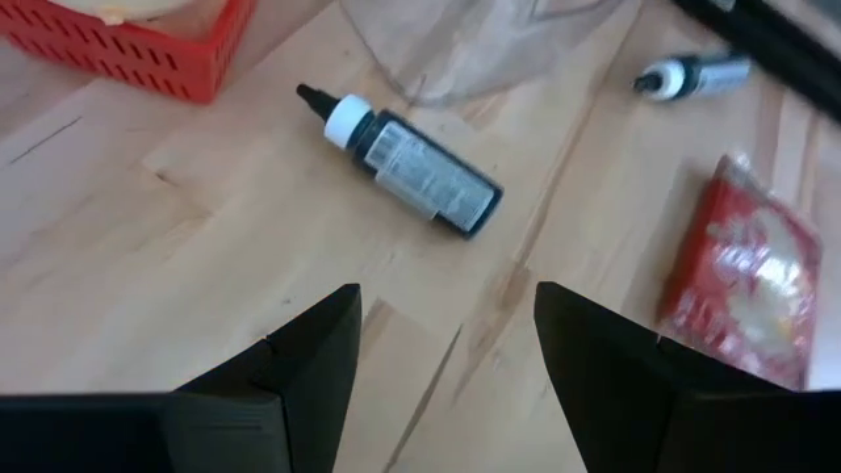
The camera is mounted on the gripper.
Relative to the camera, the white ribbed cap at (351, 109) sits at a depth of 8 inches.
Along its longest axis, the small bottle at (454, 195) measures 5 inches.
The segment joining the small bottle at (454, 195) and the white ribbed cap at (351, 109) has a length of 3 inches.
